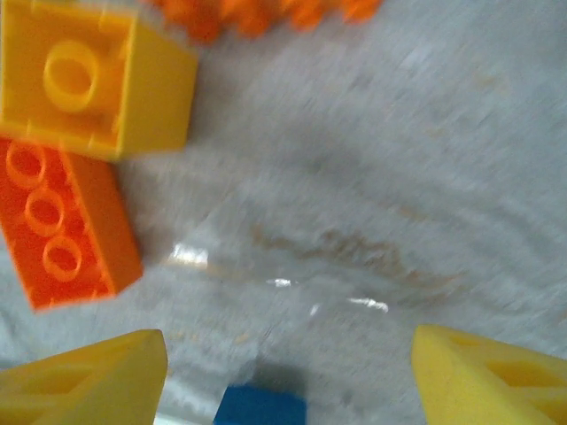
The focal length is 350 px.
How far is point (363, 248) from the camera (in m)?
0.12
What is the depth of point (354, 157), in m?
0.12
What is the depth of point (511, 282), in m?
0.12
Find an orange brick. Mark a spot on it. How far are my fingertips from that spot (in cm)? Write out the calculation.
Where the fingertips would meet: at (288, 343), depth ≈ 9.3 cm
Orange brick: at (62, 230), depth ≈ 11.2 cm
Ahead = object depth − fingertip depth = 11.2 − 9.3 = 1.9 cm
Right of the fingertips ≈ -7.4 cm
Down from the fingertips ≈ -3.0 cm
Straight-line distance = √(ahead² + right² + down²) = √(1.9² + (-7.4)² + (-3.0)²) = 8.2 cm
